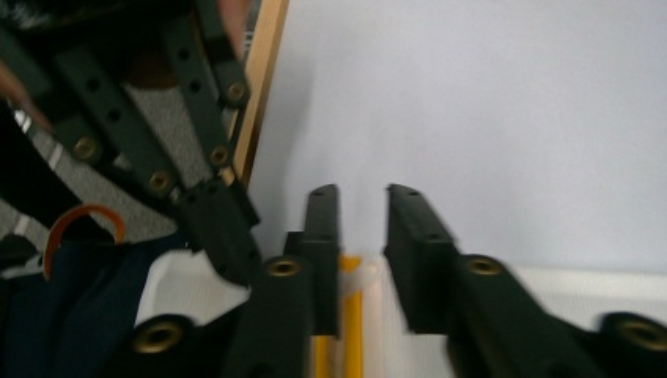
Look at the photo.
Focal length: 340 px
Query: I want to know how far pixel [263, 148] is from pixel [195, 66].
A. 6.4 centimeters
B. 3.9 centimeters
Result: A.
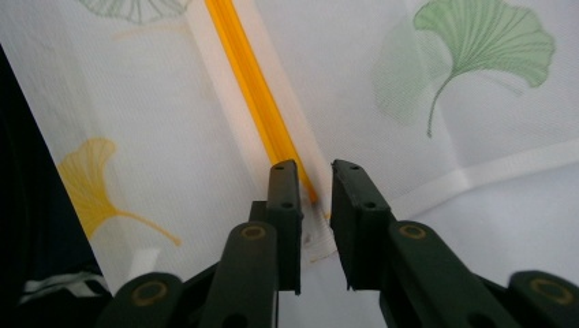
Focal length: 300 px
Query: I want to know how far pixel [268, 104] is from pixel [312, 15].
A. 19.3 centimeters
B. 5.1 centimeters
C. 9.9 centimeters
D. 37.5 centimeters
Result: B.
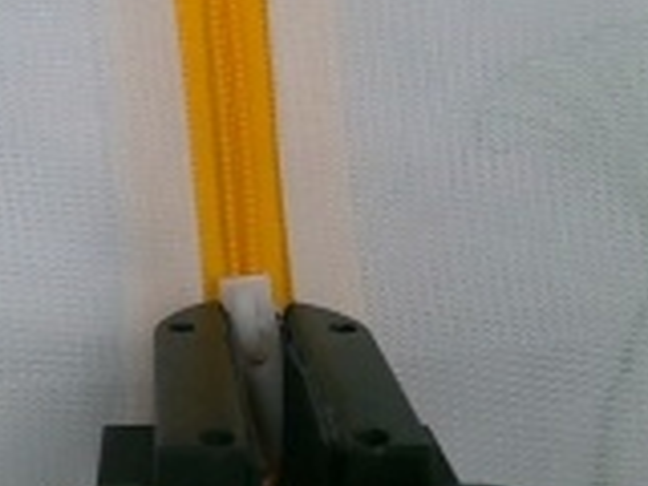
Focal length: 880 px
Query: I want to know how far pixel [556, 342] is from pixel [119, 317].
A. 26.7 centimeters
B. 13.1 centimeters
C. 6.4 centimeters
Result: C.
